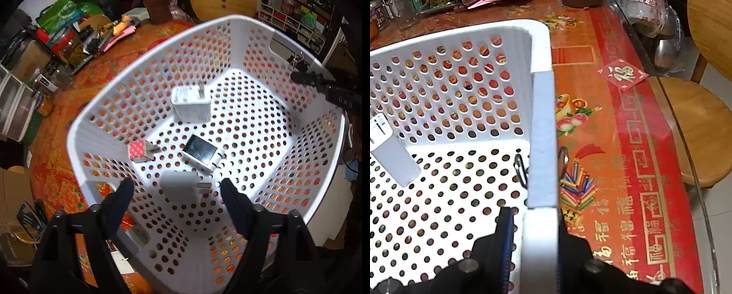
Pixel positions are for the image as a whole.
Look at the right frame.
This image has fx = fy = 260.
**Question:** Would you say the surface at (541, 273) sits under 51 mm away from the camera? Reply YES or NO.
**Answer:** NO

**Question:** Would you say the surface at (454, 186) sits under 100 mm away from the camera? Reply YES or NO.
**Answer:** NO

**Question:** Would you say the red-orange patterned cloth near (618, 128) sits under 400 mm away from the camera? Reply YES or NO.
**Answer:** YES

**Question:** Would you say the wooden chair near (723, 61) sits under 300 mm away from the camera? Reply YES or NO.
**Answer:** NO

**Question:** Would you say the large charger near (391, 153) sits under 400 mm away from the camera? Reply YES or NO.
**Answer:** YES

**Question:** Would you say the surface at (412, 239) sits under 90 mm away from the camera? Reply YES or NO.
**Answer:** NO

